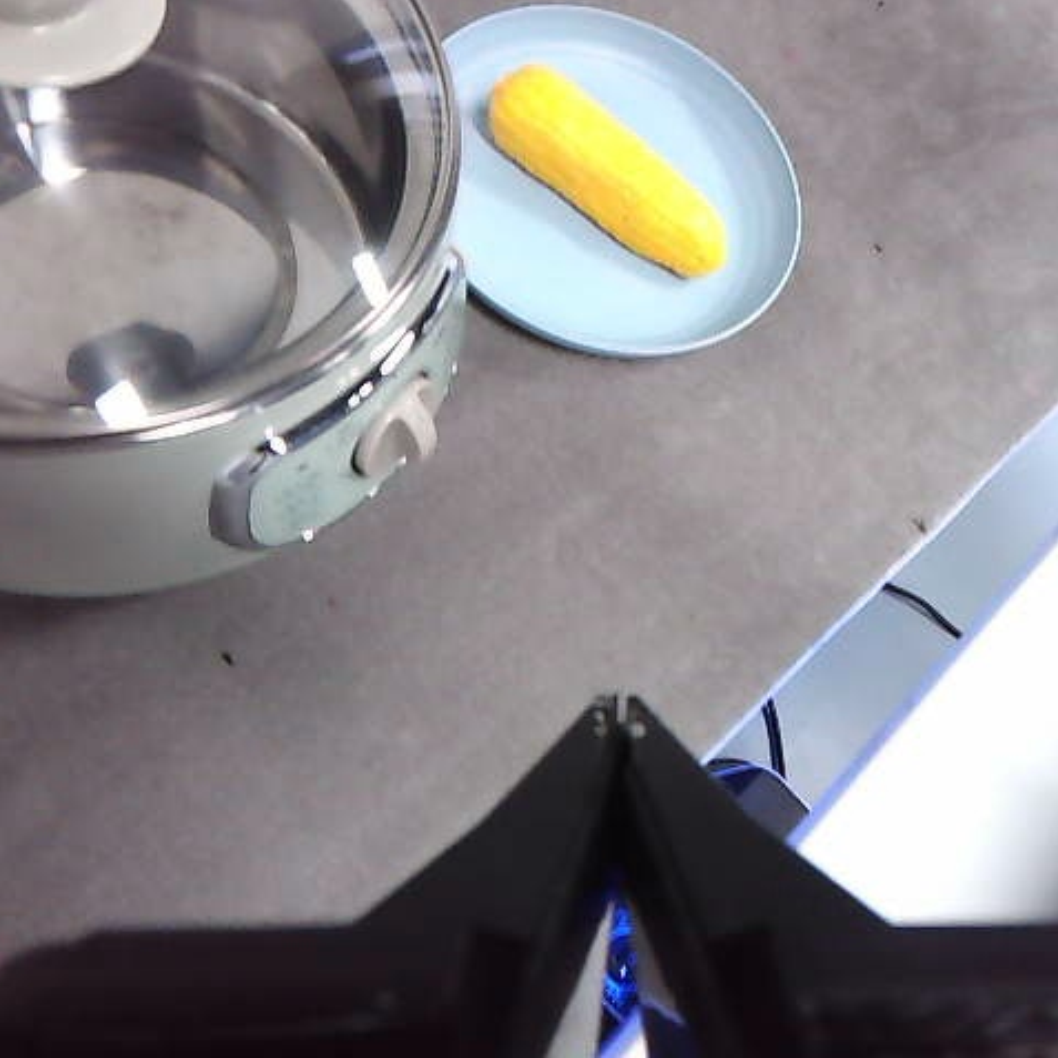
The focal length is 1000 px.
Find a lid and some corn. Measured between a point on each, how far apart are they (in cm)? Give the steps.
Lid: at (140, 247), depth: about 38.9 cm
Corn: at (548, 125), depth: about 47.1 cm
Gap in the image plane: about 17.1 cm
Depth gap = 47.1 - 38.9 = 8.2 cm
Total distance = sqrt(gap in the image plane^2 + depth gap^2) = sqrt(17.1^2 + 8.2^2) = 19.0 cm
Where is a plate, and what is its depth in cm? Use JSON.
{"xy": [544, 265], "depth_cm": 47.8}
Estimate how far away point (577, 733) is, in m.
0.12
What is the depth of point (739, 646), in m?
0.44
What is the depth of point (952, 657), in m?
0.52
